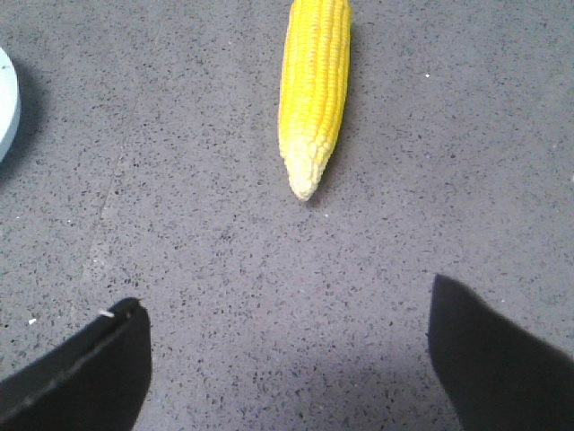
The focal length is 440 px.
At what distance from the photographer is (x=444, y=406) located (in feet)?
0.761

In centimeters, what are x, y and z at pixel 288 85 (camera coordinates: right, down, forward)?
(0.3, -8.1, 30.1)

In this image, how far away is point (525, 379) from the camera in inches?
2.99

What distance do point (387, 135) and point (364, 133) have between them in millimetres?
16

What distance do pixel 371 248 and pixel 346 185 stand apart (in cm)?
4.9

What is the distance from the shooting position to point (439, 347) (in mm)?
113

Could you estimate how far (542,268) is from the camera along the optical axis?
0.271 metres

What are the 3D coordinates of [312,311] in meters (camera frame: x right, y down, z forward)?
(0.017, 0.062, 0.258)

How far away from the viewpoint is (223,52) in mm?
375

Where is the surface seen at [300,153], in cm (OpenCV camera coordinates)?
(1.0, -3.3, 27.7)

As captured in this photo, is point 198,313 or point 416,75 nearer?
point 198,313

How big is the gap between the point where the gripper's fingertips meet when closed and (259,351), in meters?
0.140

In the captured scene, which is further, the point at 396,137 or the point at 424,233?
the point at 396,137

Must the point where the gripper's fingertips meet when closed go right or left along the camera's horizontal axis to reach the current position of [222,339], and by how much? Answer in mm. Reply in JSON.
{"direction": "left", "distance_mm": 38}

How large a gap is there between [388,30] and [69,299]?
12.83 inches

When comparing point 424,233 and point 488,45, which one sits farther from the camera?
point 488,45

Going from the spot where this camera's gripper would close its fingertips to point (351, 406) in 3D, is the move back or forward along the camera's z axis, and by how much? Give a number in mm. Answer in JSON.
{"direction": "forward", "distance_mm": 116}

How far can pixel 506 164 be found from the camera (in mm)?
311

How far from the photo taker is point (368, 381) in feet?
0.782

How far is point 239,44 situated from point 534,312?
296 millimetres

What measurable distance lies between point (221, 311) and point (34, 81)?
0.818 ft

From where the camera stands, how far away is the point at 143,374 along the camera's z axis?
0.111 meters

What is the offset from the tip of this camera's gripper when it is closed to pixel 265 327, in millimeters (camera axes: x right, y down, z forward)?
(-13, 38, 137)

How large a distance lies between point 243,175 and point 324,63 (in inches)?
3.72

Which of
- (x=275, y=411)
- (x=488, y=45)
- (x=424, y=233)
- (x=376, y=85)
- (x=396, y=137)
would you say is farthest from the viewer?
(x=488, y=45)

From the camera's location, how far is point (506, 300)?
0.261 m

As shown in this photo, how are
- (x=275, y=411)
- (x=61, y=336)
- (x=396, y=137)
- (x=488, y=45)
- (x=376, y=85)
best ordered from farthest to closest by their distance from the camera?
1. (x=488, y=45)
2. (x=376, y=85)
3. (x=396, y=137)
4. (x=61, y=336)
5. (x=275, y=411)
